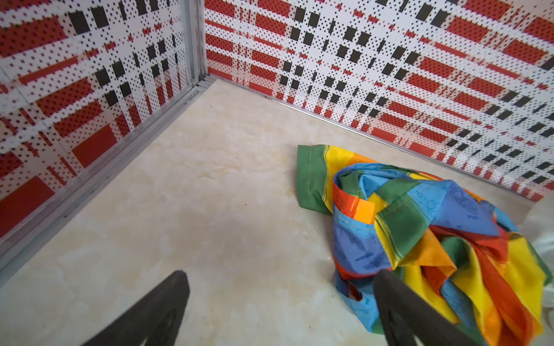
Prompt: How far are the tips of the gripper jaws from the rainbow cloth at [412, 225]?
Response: ~8.6in

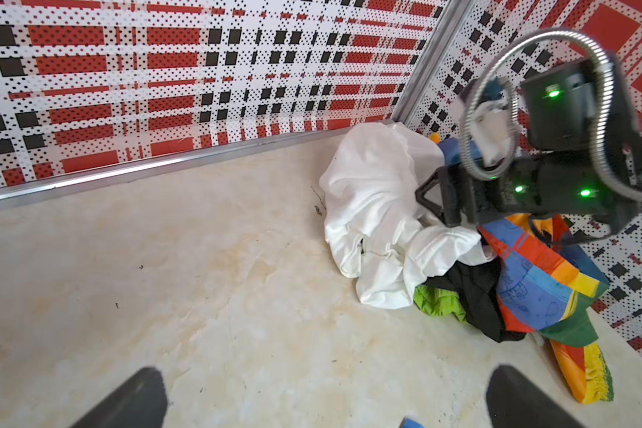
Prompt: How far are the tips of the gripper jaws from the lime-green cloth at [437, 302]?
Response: ~16.9in

